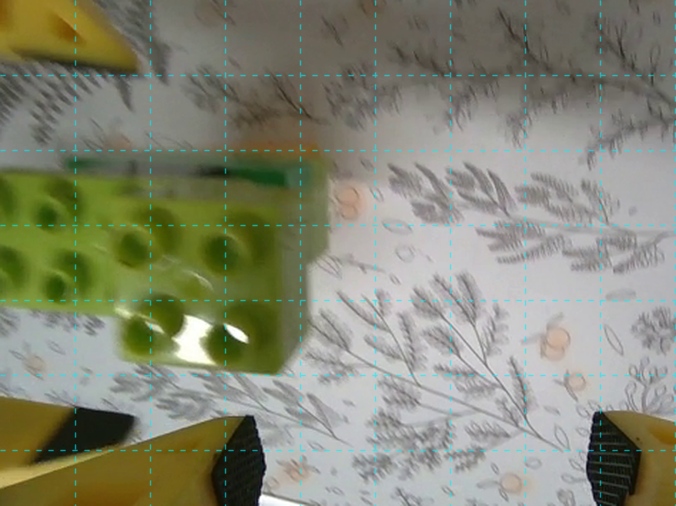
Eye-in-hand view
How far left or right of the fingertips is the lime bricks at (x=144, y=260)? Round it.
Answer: That's 5cm to the left.
